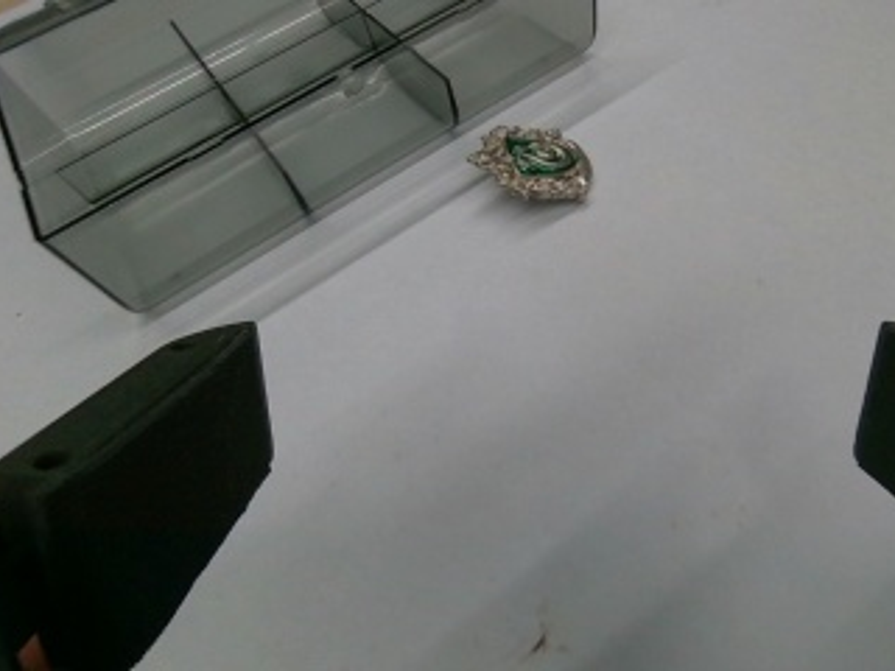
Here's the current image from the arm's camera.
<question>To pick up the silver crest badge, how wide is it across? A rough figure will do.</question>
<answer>About 0.04 metres.</answer>
